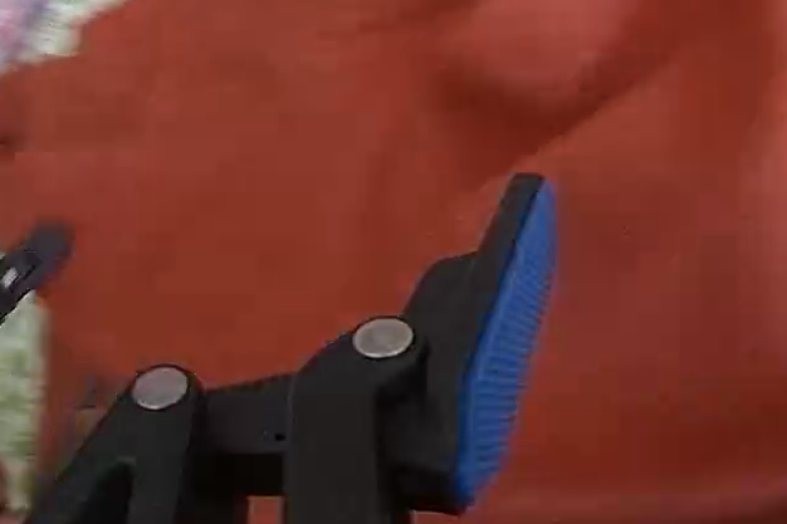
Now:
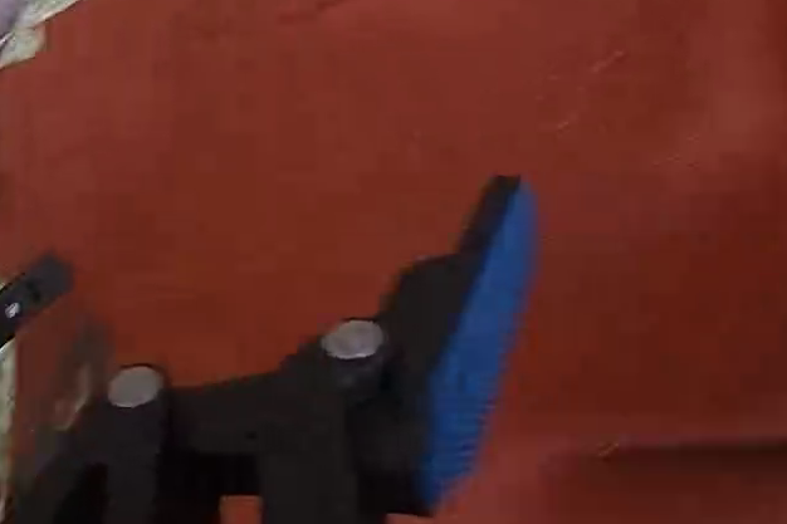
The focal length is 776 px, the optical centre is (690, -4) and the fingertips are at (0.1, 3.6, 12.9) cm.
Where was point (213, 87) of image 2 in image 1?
[241, 98]
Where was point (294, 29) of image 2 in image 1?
[328, 44]
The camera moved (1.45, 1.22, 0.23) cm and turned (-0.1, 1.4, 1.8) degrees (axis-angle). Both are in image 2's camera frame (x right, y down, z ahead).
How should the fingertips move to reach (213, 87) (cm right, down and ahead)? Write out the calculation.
Same point in image 1: (241, 98)
Lens distortion: too large to triangulate
Estimated depth: about 29.5 cm
Right of the camera: about -21.2 cm
Down from the camera: about 4.0 cm
From the fingertips = (right, down, depth) - fingertips = (-21.2, 4.0, 29.5) - (0.1, 3.6, 12.9) = (-21.3, 0.4, 16.6) cm
Between the fingers? no
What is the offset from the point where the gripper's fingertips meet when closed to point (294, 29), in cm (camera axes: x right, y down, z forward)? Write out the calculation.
Same point in image 1: (328, 44)
Lens distortion: too large to triangulate
Estimated depth: about 28.7 cm
Right of the camera: about -16.2 cm
Down from the camera: about 1.4 cm
From the fingertips = (right, down, depth) - fingertips = (-16.2, 1.4, 28.7) - (0.1, 3.6, 12.9) = (-16.3, -2.2, 15.8) cm
Between the fingers? no
